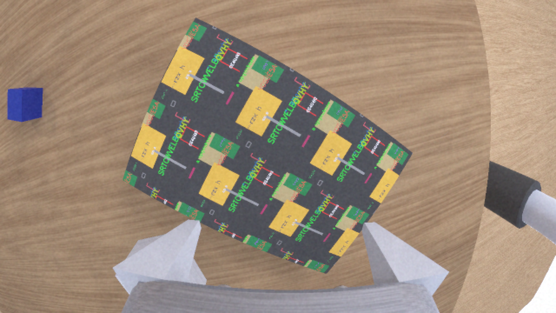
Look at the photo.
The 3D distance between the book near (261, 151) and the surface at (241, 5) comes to 0.119 m.
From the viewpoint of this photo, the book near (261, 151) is 0.171 m away.
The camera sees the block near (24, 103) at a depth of 0.137 m.
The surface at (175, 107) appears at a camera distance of 0.157 m.
